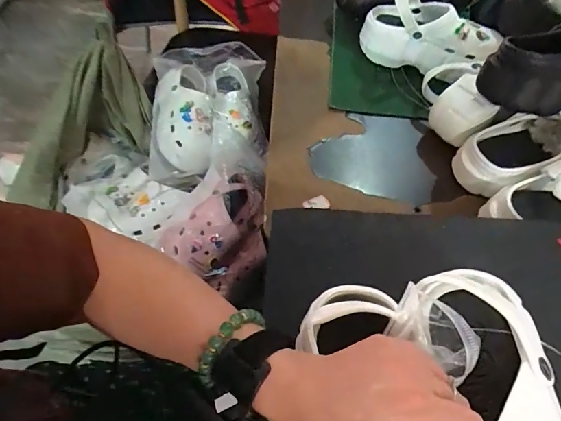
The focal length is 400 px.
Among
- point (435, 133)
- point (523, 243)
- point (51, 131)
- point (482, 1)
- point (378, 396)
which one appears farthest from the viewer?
point (51, 131)

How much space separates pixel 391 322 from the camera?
31.0 cm

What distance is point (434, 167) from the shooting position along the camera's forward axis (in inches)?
25.45

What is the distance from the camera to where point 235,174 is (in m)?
0.809

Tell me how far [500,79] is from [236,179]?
0.491 meters

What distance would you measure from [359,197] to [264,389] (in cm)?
39.8

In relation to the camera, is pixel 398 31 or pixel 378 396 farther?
pixel 398 31

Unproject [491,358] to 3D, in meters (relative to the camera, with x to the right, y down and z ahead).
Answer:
(0.158, 0.111, 0.297)

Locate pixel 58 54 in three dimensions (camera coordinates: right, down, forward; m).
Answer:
(-0.729, -0.513, 1.301)

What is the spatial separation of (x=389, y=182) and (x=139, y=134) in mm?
605

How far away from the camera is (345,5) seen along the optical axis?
30.25 inches

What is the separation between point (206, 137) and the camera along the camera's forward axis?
0.832m

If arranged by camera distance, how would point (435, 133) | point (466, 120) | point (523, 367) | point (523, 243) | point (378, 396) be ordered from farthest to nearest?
point (435, 133)
point (466, 120)
point (523, 243)
point (523, 367)
point (378, 396)

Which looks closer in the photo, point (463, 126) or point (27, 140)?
point (463, 126)

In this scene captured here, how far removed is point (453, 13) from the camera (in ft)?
2.126

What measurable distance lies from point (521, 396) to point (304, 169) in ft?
1.433

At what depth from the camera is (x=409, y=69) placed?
2.364ft

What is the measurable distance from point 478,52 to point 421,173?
238 millimetres

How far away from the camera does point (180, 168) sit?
83.9 cm

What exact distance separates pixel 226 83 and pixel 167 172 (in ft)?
0.820

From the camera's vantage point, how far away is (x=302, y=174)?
2.099 feet

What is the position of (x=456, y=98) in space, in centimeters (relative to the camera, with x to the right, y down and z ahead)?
(26.6, -17.0, 60.0)
